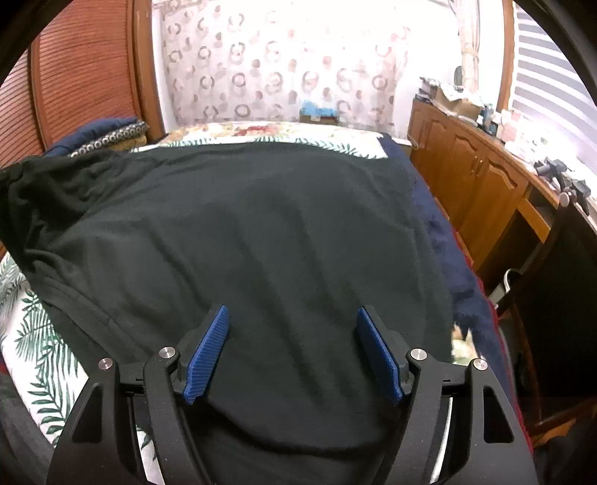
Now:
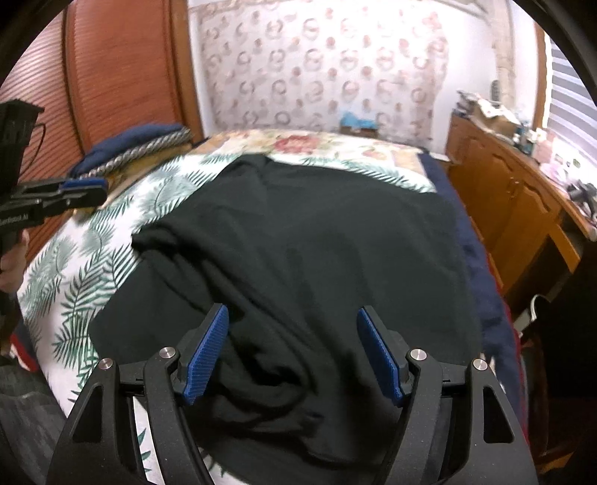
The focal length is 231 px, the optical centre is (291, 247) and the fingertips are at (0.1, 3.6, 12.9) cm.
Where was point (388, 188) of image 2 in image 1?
[335, 155]
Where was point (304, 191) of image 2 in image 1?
[250, 164]
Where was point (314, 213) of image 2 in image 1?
[255, 181]
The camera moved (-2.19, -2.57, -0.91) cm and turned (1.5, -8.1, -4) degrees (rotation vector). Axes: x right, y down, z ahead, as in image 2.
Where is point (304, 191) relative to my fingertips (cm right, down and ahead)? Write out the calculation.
Same point in image 1: (250, 164)
Lens distortion: too large to triangulate
Depth ~ 28.4 cm
Right of the camera = (x - centre x) * depth / focal length = (304 - 291) * 28.4 / 231 = 1.6 cm
Down from the camera = (y - centre y) * depth / focal length = (191 - 247) * 28.4 / 231 = -6.9 cm
From the fingertips = (right, down, depth) - fingertips = (1.6, -6.9, 28.4) - (0.1, 3.6, 12.9) = (1.5, -10.5, 15.5) cm
Between the fingers? no
